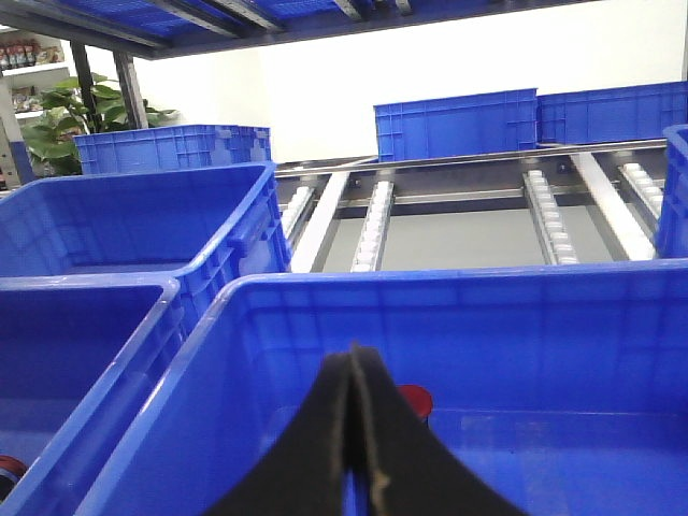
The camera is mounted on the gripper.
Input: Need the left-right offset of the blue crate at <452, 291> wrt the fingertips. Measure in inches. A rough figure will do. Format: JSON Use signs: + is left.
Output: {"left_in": -4}
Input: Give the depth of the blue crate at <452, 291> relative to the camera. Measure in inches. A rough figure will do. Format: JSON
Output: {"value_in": 18}
